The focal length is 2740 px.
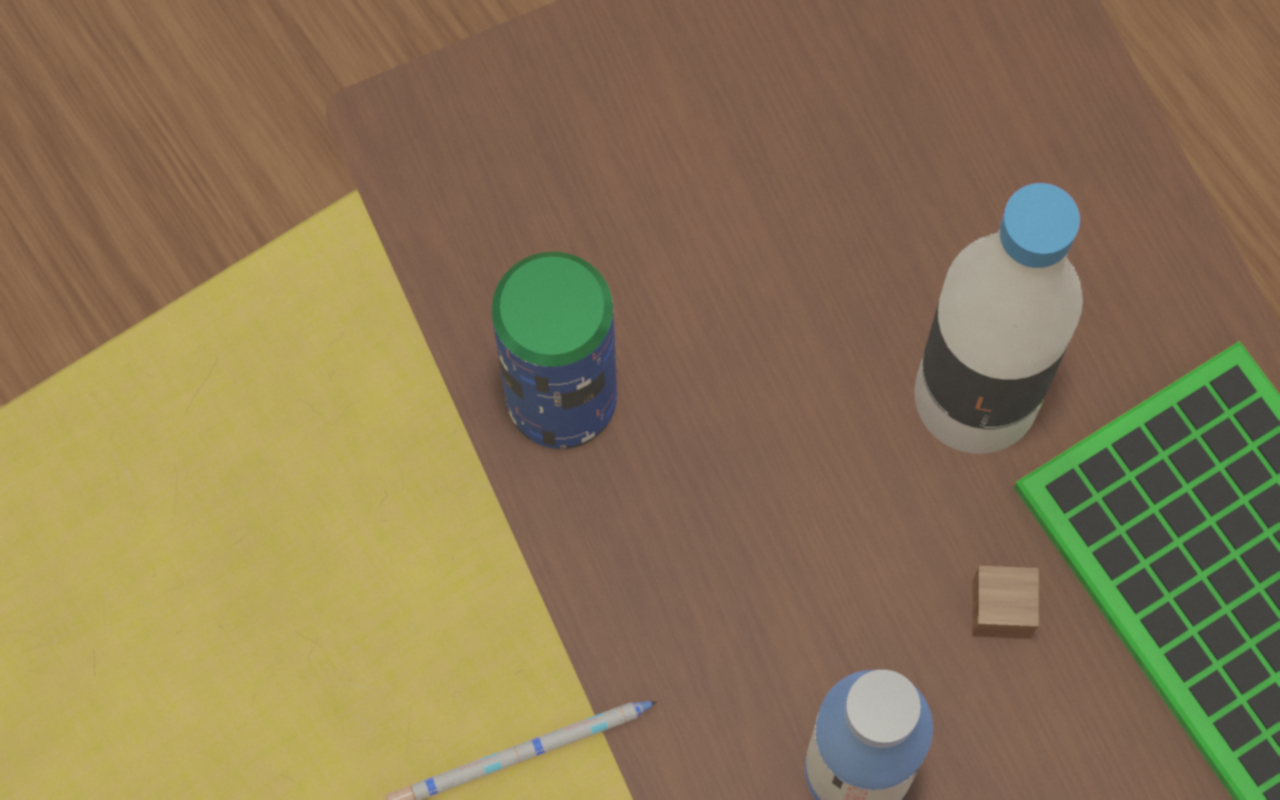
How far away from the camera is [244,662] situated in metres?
1.277

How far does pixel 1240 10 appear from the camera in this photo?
80.19 inches

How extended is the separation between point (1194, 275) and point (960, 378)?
17.9 cm

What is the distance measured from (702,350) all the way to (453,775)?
0.779ft

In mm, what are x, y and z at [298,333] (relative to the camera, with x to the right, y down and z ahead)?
(-165, -32, 1326)

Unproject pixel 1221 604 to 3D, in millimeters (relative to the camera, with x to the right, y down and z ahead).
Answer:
(269, 95, 1268)

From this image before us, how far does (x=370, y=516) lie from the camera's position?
1298mm

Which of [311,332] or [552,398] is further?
[311,332]

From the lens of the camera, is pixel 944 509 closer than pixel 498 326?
No

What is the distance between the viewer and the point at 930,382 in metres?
1.260

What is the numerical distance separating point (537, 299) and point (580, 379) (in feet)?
0.146

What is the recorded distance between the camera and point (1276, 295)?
1969mm

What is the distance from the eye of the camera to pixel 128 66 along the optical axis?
2.028 metres

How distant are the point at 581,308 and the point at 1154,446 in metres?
0.292

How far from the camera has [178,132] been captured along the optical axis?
6.600 ft

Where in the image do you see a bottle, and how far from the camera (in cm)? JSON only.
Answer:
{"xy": [868, 738], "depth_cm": 111.5}

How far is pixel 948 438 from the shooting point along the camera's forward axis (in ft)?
4.253
